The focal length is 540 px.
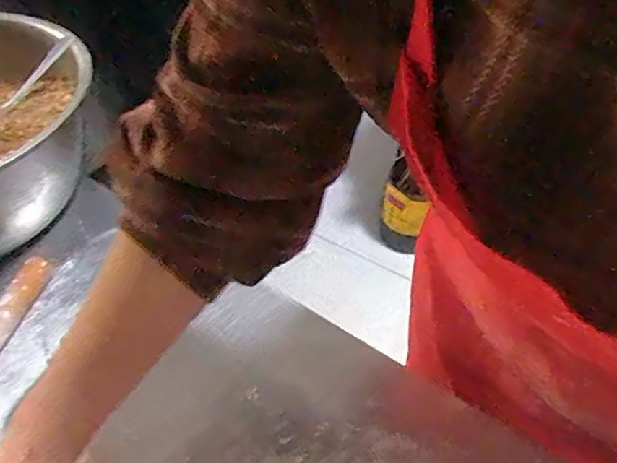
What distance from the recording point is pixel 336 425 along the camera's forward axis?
42.5 centimetres

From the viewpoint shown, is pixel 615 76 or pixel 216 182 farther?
pixel 216 182

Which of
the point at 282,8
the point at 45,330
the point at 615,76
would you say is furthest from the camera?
the point at 45,330

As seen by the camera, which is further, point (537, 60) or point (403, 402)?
point (403, 402)

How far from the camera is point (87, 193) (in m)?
0.61

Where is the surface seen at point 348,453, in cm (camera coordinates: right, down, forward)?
(3.0, 16.8, 41.0)

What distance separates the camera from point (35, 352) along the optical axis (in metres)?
0.46

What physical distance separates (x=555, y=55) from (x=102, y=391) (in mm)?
284

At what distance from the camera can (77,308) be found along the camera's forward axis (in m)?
0.50

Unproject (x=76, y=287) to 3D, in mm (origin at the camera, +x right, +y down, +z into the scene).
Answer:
(-225, 54, 509)

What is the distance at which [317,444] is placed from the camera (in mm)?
414

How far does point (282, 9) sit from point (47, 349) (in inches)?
15.13

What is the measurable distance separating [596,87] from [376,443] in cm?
32.9

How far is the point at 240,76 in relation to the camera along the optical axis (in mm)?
239

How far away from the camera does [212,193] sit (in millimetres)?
280

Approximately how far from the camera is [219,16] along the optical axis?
0.735 feet

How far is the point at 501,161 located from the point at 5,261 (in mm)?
500

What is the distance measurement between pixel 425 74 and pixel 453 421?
323 mm

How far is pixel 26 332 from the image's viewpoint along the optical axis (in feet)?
1.54

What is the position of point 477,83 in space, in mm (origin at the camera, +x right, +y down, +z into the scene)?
(57, -50, 182)

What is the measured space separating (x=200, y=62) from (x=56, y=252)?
0.37m

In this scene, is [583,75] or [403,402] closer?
[583,75]

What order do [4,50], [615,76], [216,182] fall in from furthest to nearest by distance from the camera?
[4,50]
[216,182]
[615,76]
